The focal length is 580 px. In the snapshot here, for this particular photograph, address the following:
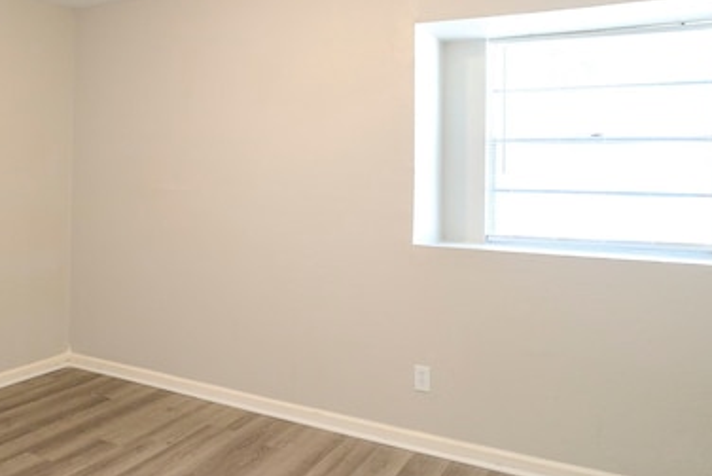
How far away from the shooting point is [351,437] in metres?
3.13

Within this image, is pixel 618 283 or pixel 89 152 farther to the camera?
pixel 89 152

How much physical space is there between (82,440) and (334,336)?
1382 millimetres

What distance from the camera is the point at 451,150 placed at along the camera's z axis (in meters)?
3.21

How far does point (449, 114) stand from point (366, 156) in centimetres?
56

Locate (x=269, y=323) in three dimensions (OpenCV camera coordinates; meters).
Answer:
(-0.50, 0.48, 3.37)

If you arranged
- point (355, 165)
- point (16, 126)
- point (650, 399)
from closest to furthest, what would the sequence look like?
point (650, 399) < point (355, 165) < point (16, 126)

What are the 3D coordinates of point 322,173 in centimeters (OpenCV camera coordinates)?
(-19, -36, 315)

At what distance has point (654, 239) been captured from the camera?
9.47ft

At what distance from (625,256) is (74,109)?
11.9 ft

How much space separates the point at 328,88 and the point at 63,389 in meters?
2.51

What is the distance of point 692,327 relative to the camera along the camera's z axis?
8.18 feet

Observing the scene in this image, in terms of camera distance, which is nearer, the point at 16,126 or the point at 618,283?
the point at 618,283

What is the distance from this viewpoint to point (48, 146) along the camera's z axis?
3850mm

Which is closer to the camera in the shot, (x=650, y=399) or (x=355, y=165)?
(x=650, y=399)

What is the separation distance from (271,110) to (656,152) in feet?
6.60

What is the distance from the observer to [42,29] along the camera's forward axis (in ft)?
12.2

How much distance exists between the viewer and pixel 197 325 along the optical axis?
3612 millimetres

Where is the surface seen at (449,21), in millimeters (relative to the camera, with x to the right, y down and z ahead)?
(461, -1074, 2792)

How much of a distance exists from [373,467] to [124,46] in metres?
3.03

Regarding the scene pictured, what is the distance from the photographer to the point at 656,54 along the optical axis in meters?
2.82

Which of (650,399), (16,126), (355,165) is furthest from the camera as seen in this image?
(16,126)

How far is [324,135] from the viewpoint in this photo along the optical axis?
123 inches
